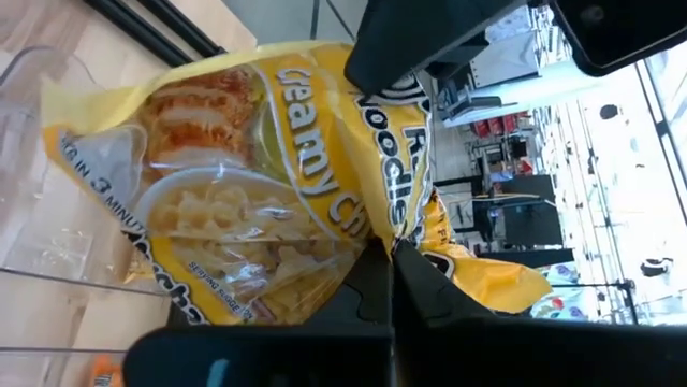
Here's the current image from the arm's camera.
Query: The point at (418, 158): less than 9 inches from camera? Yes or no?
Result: yes
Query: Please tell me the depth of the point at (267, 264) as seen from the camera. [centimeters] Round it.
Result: 11 centimeters from the camera.
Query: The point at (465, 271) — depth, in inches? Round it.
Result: Approximately 5 inches.
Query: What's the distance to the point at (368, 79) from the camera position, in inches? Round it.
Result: 4 inches, roughly.
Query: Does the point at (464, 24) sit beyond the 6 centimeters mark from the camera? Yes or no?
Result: yes
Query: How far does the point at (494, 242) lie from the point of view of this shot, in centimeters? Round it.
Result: 307 centimeters, roughly.
